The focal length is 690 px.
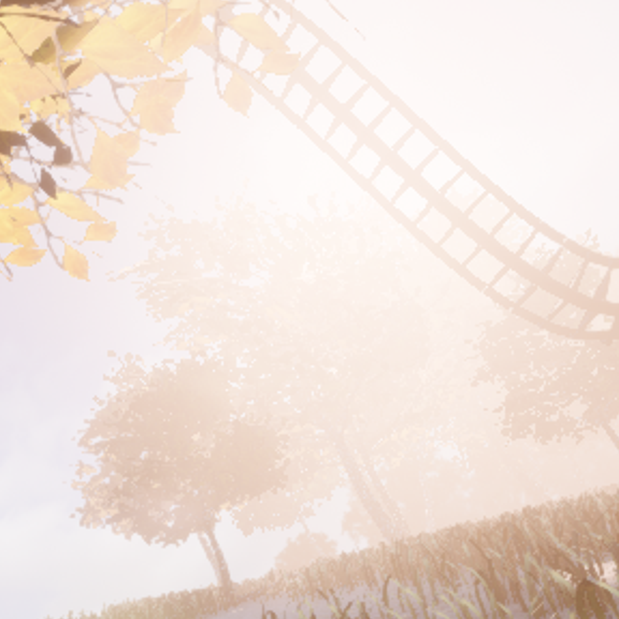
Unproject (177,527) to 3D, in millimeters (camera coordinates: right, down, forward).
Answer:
(-6571, 10832, 32195)

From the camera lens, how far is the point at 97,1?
242 inches

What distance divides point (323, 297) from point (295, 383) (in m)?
8.87

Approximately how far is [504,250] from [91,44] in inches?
652

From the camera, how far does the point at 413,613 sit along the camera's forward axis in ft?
38.0

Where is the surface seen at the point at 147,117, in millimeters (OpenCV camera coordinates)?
(-1168, -1293, 4995)

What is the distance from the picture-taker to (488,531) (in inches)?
675

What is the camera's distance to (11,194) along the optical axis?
21.6 feet

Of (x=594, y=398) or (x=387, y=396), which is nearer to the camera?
(x=594, y=398)

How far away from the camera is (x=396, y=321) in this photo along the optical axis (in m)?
40.5

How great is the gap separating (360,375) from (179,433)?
12.1 m

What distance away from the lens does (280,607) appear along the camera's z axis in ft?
71.5

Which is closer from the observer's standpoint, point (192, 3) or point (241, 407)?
point (192, 3)

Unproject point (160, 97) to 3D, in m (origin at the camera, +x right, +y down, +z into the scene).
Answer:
(-1.08, -1.42, 5.02)

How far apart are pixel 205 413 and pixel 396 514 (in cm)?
2027

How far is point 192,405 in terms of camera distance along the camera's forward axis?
107ft

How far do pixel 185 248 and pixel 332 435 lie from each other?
596 inches

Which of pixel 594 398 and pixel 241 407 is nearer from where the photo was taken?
pixel 594 398

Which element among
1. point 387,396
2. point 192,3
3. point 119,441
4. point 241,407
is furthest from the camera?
point 387,396

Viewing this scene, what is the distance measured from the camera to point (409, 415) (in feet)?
173

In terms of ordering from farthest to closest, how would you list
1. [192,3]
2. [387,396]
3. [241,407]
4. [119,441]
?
[387,396] > [241,407] > [119,441] > [192,3]

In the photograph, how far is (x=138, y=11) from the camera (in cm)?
515

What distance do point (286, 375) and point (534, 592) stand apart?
31.1m
